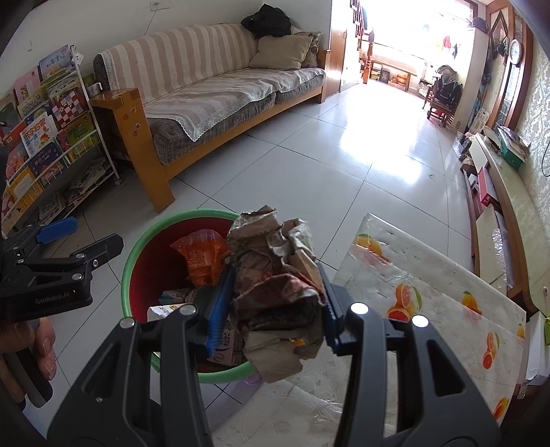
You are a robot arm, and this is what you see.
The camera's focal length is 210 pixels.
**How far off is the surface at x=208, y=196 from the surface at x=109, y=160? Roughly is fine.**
28 inches.

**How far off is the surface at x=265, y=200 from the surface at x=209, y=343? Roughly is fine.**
37 inches.

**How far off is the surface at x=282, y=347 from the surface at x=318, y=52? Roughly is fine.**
88 inches.

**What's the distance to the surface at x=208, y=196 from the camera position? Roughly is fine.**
40 inches.

